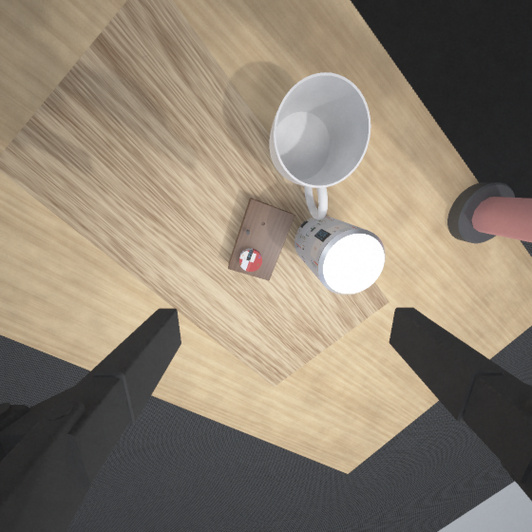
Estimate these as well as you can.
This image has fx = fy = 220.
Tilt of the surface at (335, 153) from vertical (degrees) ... 8 degrees
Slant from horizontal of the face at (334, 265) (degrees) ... 0 degrees
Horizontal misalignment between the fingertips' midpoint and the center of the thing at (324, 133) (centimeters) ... 12 centimeters
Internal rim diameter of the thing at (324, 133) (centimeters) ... 9 centimeters
